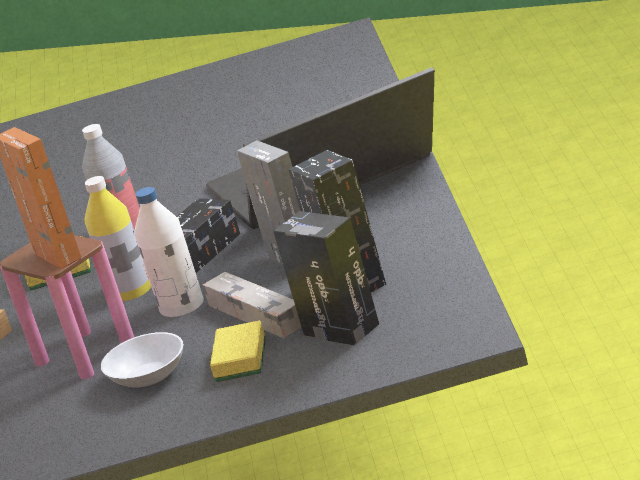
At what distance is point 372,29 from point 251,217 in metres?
0.821

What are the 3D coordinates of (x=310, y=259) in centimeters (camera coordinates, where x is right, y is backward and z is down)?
(-1.3, -287.6, 2.7)

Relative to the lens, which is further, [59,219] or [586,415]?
[586,415]

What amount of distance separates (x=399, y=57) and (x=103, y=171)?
2699 millimetres

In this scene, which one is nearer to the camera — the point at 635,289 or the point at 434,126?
the point at 635,289

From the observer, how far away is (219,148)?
3.674 m

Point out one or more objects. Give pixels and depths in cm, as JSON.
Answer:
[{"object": "laptop", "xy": [354, 133], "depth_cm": 327.4}]

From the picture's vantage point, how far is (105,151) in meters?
3.360

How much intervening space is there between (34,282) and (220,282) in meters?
0.387

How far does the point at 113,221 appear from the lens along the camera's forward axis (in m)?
3.166

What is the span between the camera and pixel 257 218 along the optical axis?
319.0 centimetres

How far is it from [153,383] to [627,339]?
1.563 meters

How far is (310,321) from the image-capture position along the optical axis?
9.661ft

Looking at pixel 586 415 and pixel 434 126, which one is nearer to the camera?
pixel 586 415

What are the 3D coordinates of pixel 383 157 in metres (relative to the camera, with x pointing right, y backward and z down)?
(0.103, -3.361, -0.134)

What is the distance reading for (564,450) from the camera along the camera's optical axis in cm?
393.9

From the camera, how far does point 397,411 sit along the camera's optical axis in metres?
4.221

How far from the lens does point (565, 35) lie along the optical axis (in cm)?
578.9
